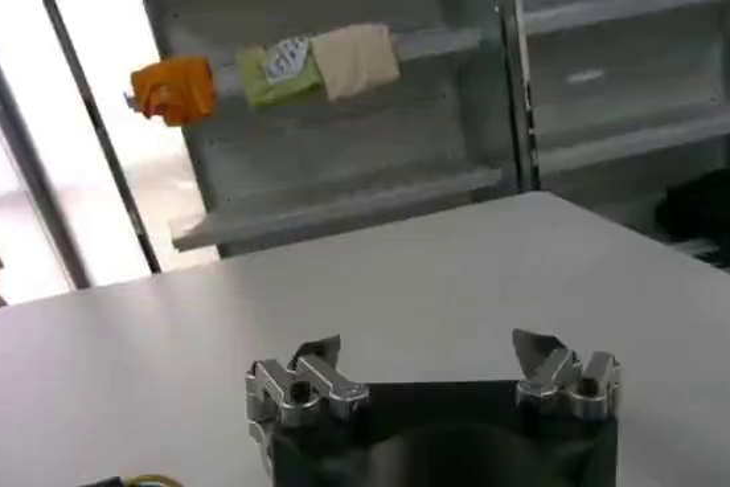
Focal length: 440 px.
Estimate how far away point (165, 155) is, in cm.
163.4
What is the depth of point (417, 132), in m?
1.512
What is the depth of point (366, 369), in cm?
30.2
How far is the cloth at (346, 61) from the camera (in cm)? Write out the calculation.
Physical size ~ 18.3 cm
Endpoints: (321, 69), (392, 49)
Apparent size = sqrt((392 - 321)**2 + (69 - 49)**2) = 74 px
Depth = focal length * physical size / apparent size = 440 * 18.3 / 74 = 108.8 cm
